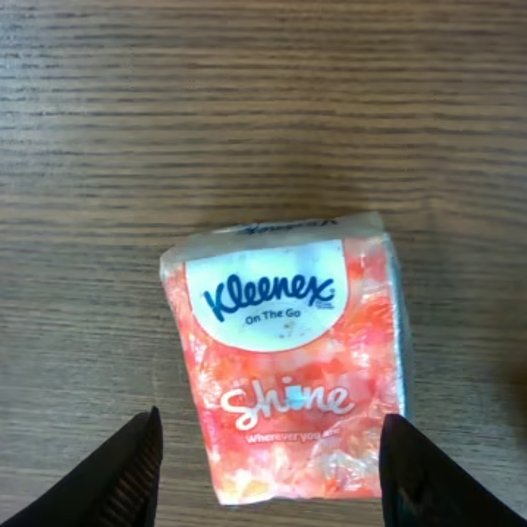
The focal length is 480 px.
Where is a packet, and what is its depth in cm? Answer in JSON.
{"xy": [282, 289], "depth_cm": 10.7}
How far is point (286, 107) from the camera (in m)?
0.122
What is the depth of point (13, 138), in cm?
12.8
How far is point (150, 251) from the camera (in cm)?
13.6
